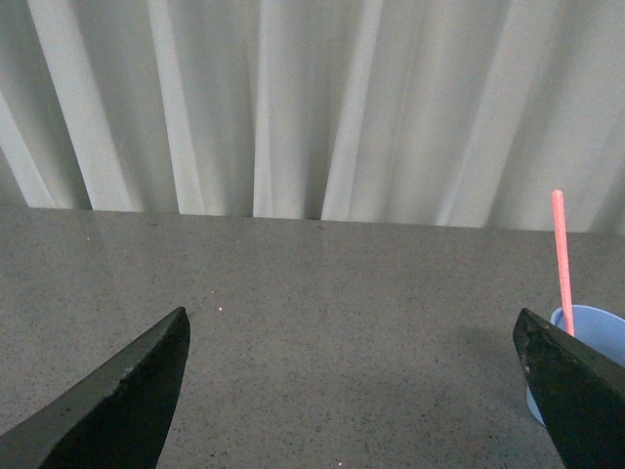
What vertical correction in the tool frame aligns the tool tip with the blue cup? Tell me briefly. I'd say 17.5 cm down.
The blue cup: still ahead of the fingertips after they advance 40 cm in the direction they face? no
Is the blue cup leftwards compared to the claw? no
